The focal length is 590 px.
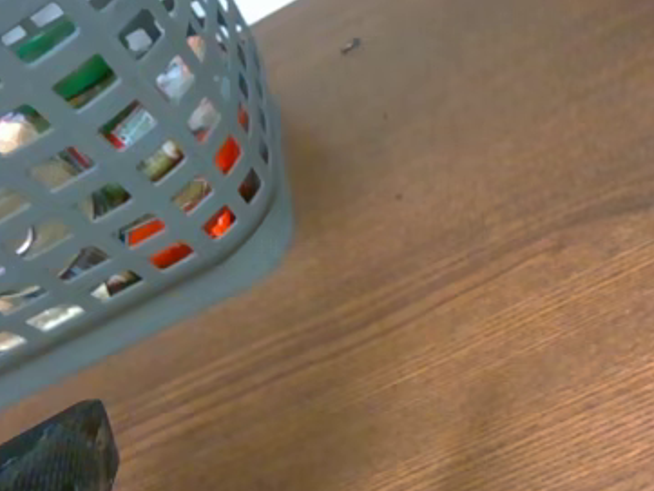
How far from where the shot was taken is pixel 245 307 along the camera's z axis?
1.118ft

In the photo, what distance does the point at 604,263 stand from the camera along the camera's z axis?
24.2 centimetres

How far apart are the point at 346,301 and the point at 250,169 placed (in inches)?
3.41

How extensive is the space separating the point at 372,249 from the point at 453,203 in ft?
0.165

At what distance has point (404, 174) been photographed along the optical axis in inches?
13.50

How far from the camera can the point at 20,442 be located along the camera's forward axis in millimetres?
84

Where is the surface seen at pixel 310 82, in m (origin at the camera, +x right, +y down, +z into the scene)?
(-0.011, -0.129, 0.465)

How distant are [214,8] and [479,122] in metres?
0.165

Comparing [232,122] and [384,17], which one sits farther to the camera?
[384,17]

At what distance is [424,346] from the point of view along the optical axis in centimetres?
26.5

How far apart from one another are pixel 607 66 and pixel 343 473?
0.848 feet

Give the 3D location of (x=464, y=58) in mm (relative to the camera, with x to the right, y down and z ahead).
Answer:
(94, -127, 385)

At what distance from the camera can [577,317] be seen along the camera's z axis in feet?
0.770

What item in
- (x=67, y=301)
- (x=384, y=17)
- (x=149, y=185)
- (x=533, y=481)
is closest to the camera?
(x=533, y=481)

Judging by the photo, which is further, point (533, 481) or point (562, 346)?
point (562, 346)

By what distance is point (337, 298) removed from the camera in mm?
310

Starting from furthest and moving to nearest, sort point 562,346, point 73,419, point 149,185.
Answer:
point 149,185 > point 562,346 > point 73,419

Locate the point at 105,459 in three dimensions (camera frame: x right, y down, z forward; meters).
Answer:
(-0.034, 0.034, 0.102)

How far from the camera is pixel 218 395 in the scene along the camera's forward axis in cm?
31.0

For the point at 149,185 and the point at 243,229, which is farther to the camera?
the point at 243,229

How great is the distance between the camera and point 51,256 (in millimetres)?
306

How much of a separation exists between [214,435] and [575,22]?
0.319 meters

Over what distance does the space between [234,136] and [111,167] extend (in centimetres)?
6.3
